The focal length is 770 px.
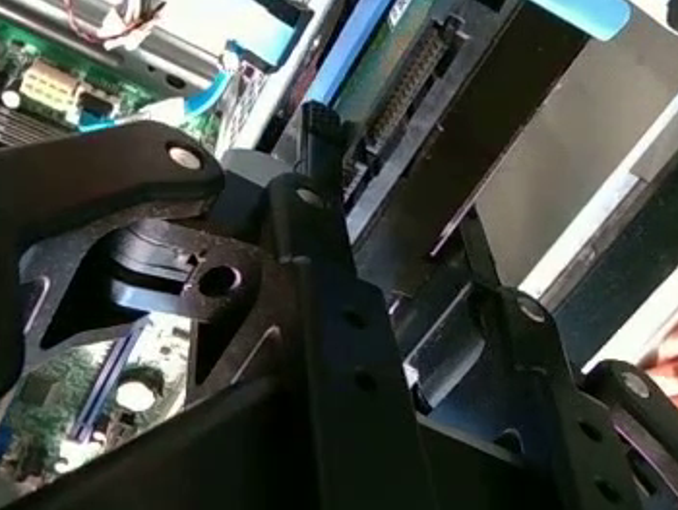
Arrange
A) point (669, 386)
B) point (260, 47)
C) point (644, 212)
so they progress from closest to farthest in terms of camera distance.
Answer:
point (260, 47) < point (644, 212) < point (669, 386)

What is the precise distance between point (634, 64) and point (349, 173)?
11.2 centimetres

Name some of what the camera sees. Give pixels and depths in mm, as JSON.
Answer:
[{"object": "disk", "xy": [411, 33], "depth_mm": 139}]

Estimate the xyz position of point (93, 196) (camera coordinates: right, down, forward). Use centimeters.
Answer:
(-3.0, -0.7, 9.3)

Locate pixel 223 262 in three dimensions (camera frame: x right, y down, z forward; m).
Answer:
(-0.017, 0.001, 0.115)

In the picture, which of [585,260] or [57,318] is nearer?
[57,318]

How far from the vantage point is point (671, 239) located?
7.11 inches

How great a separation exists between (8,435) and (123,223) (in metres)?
0.371

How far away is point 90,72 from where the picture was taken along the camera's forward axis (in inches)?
12.28

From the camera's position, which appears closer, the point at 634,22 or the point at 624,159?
the point at 624,159

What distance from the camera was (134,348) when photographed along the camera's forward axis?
39.0cm

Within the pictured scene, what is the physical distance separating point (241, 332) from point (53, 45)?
0.246 m

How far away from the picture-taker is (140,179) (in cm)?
10.0

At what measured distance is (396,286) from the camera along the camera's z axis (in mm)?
150

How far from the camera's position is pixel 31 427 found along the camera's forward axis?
0.418m

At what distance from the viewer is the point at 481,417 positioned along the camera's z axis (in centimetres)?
11.4

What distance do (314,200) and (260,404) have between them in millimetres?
48

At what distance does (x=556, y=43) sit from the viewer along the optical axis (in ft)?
0.434
